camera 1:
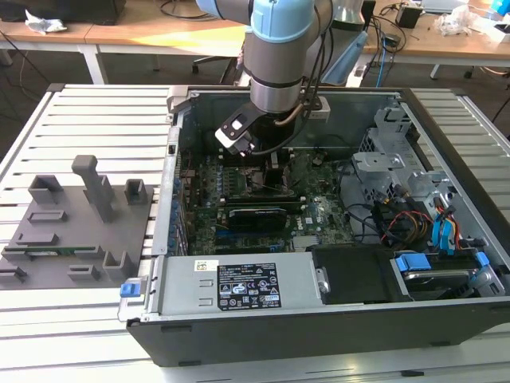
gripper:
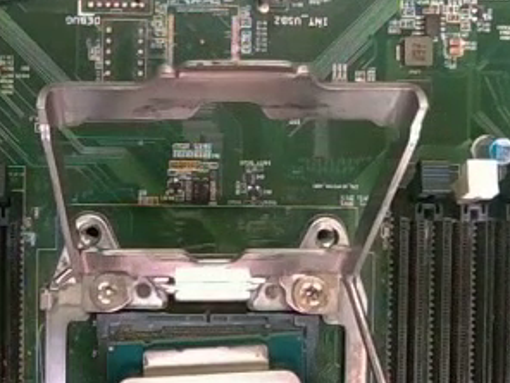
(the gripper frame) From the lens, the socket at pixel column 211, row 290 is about 15.7 cm away.
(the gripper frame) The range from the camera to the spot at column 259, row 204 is 16.5 cm.
